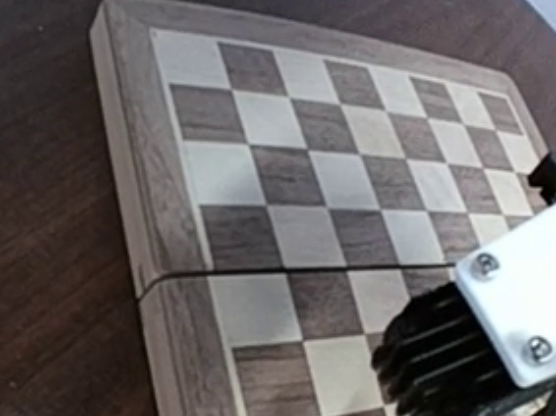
Which has the lower depth value, the spot at pixel (156, 228) or the spot at pixel (299, 48)?
=> the spot at pixel (156, 228)
For this image, is the camera closer to the spot at pixel (36, 318) or not, when compared with the spot at pixel (307, 181)?
=> yes
What's the distance from my viewpoint to the spot at pixel (136, 36)?
=> about 28.2 cm
how much behind the spot at pixel (230, 199) is the spot at pixel (452, 65)
=> about 14.9 cm
From the spot at pixel (136, 36), how far is the spot at pixel (36, 318)?
=> about 13.3 cm
Measure the spot at pixel (452, 65) to the spot at pixel (307, 181), straight line.
=> about 17.7 cm
